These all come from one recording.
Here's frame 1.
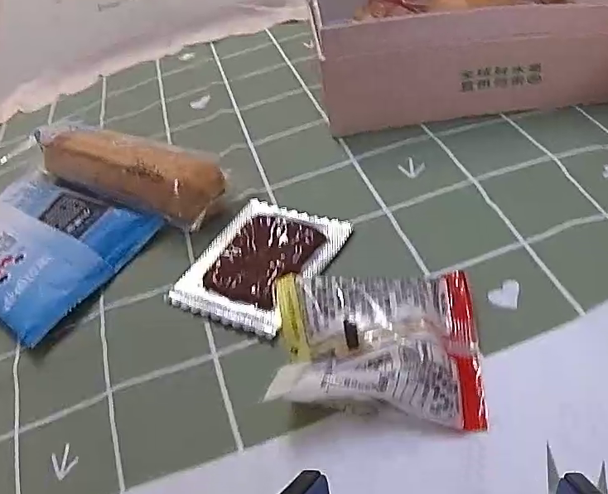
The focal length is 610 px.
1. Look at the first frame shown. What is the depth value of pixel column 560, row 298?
~0.24 metres
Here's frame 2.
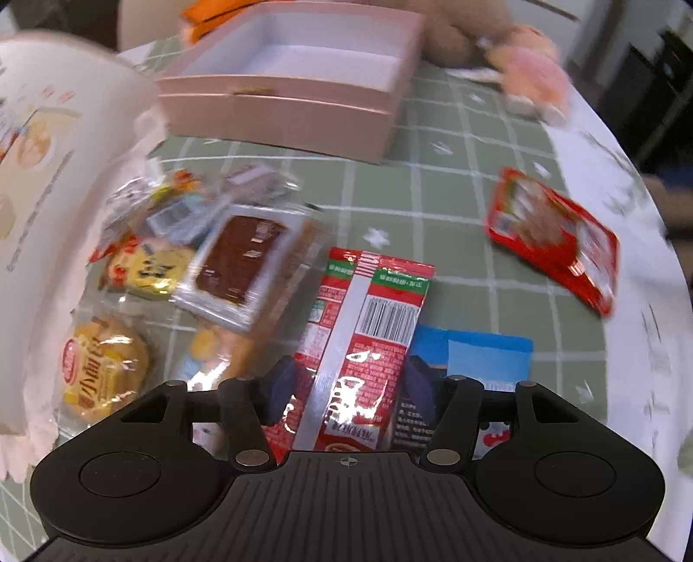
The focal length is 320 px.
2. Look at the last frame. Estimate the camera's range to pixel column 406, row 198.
~0.19 metres
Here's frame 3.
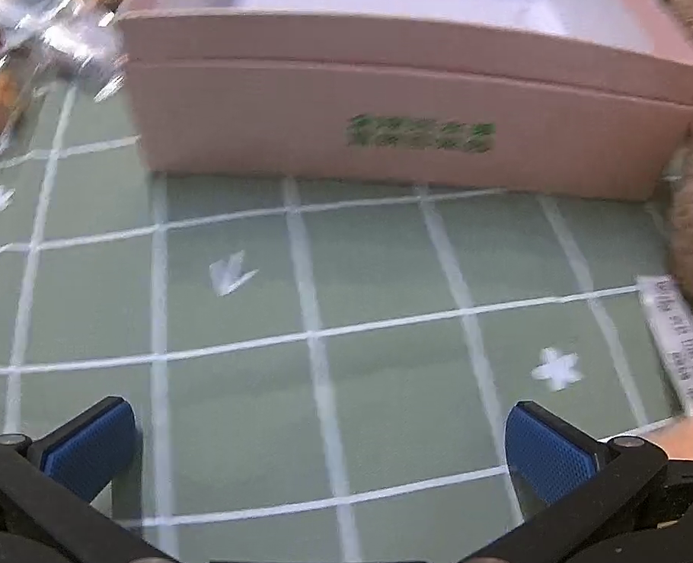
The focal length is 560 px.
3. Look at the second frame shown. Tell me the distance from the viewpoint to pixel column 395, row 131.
~0.22 metres
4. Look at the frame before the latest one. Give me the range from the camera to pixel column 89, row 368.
~0.11 metres
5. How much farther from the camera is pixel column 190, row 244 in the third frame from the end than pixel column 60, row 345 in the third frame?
0.15 metres
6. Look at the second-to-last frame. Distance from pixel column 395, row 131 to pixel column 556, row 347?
~0.18 metres
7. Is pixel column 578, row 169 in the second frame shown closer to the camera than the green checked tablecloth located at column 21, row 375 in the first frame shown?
Yes
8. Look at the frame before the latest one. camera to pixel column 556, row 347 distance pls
~0.15 metres
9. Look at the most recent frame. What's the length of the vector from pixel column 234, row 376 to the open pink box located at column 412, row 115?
~0.10 metres
